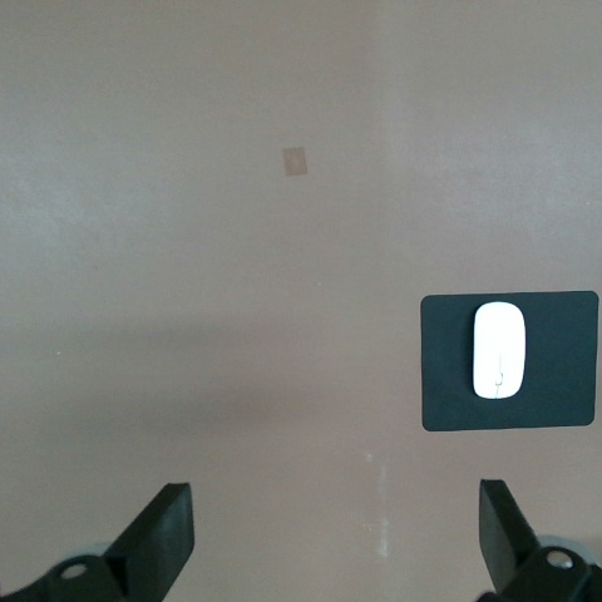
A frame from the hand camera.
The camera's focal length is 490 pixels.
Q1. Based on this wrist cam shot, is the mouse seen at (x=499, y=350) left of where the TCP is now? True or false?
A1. False

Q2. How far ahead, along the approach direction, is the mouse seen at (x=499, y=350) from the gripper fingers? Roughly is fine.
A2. 16 in

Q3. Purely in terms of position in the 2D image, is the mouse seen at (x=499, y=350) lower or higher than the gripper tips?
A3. Higher

